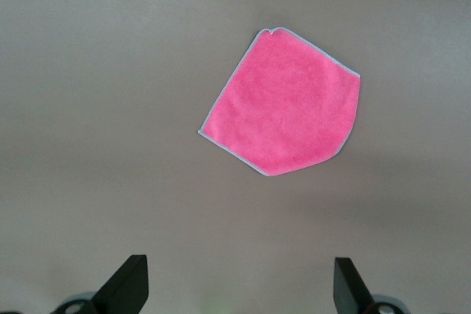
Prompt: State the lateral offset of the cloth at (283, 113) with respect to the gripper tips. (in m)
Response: The horizontal offset in the image from the tool tip to the cloth at (283, 113) is 0.049 meters right.

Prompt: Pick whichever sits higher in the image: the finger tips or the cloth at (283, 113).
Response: In the image, the cloth at (283, 113) appears higher than the finger tips.

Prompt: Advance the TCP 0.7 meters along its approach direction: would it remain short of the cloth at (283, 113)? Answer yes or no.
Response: no

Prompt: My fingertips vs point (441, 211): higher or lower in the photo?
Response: In the photo, the fingertips appear lower than point (441, 211).

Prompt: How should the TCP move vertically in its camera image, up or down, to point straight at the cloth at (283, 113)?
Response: Pointing the TCP at the cloth at (283, 113) means moving it in the image up.

